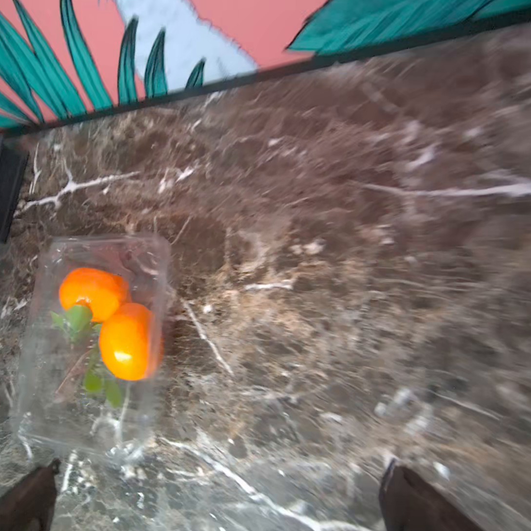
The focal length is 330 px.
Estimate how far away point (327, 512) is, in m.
0.245
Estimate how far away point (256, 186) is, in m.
0.322
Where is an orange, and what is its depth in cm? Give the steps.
Location: (123, 339)
Endpoints: (118, 309), (140, 379)
Size in the image = √((140 - 118)² + (379 - 309)²) = 73 px
Real size ≈ 6.0 cm
Depth = focal length × real size / size in the image = 330 × 6.0 / 73 = 27.1 cm
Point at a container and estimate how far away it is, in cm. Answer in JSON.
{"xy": [68, 414], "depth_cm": 34.7}
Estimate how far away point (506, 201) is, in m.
0.245
